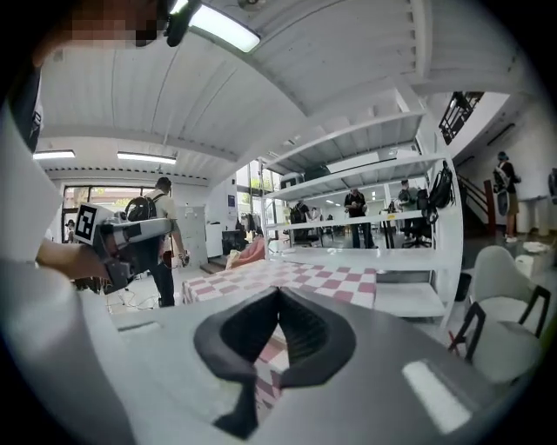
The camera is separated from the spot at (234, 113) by 155 cm.
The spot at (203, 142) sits 209 cm from the camera.
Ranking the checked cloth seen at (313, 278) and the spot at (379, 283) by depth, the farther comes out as the spot at (379, 283).
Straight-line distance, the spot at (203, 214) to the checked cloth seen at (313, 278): 419 cm.
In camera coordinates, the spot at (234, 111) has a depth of 152 cm.
